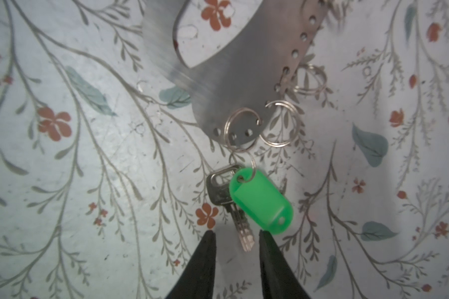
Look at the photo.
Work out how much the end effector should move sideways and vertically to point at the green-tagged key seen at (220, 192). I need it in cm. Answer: 0.9 cm left, 2.1 cm up
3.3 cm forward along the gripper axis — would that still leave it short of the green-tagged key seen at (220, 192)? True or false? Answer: false
